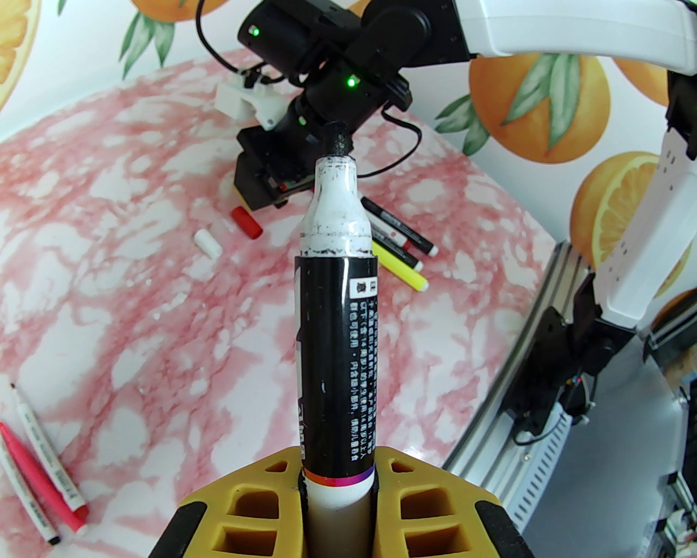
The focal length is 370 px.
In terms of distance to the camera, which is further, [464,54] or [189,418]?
[189,418]

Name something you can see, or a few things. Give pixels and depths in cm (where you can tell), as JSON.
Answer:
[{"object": "pink pen", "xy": [38, 485]}, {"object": "black-labelled pen", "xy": [337, 353], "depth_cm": 6.3}]

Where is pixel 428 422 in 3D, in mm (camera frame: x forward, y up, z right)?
(330, -136, 87)

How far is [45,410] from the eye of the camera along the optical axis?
217mm

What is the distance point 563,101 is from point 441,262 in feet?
1.247

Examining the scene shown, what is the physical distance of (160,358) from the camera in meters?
0.283

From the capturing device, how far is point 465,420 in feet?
1.123

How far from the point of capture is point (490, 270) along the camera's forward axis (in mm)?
471

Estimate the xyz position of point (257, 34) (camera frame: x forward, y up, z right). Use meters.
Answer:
(0.219, 0.181, -0.059)

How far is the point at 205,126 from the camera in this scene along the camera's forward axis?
1.478 ft

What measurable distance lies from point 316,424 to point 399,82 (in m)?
0.248

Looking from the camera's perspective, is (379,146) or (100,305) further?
(379,146)

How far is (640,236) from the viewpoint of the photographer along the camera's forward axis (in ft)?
0.751

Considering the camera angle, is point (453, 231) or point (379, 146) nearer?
point (453, 231)

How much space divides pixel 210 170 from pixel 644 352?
2.683 ft

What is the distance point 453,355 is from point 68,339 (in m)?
0.387

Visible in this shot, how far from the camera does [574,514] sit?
306 mm

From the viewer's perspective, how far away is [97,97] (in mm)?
425
